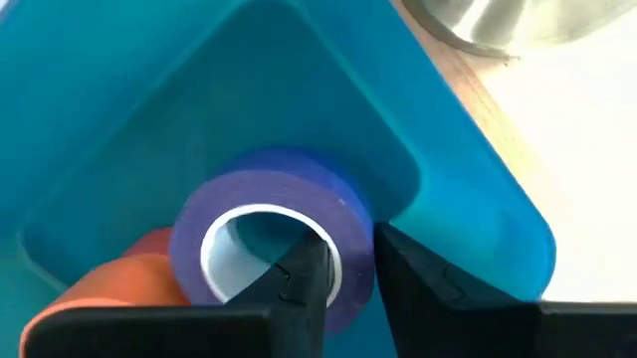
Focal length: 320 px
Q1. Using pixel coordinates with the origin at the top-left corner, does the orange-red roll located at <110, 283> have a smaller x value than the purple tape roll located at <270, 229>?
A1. yes

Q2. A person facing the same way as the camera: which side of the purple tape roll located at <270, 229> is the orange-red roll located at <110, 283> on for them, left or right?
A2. left

